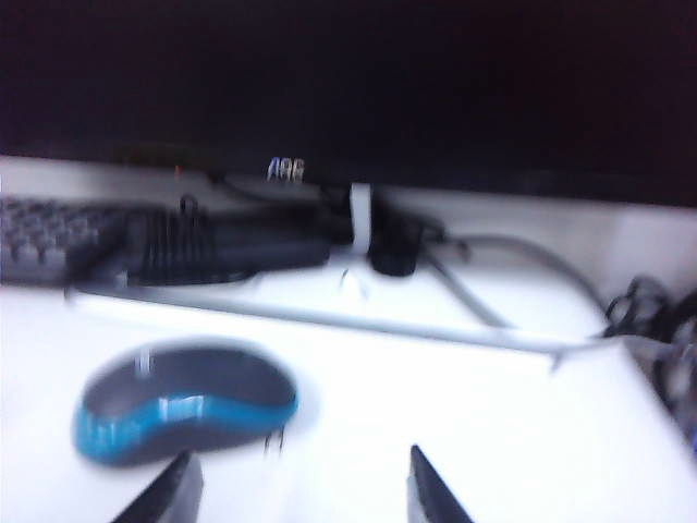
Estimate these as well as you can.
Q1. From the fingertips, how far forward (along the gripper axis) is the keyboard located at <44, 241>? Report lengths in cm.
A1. 23.7 centimetres

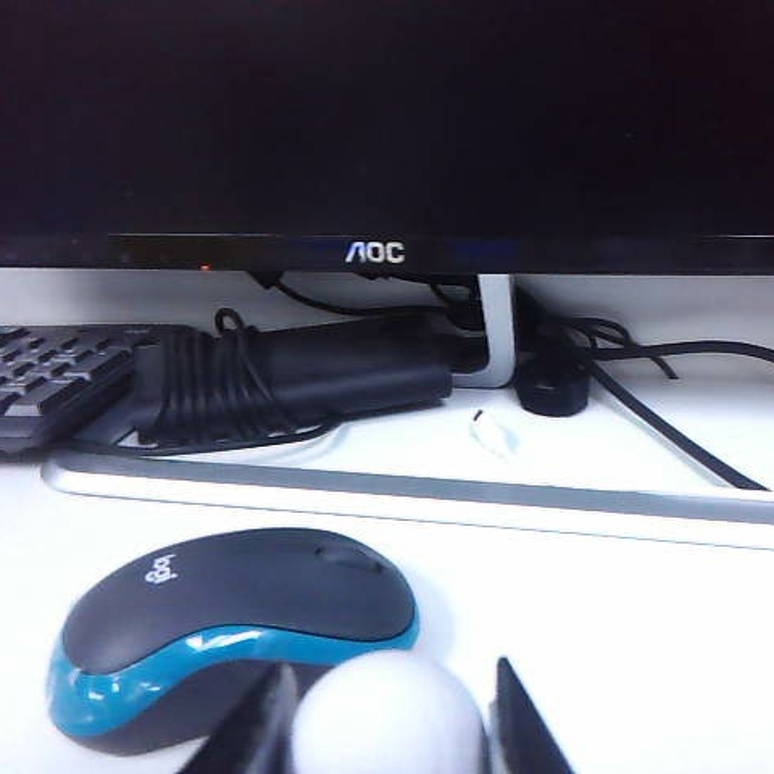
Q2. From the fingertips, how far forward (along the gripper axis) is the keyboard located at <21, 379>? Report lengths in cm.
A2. 22.5 centimetres

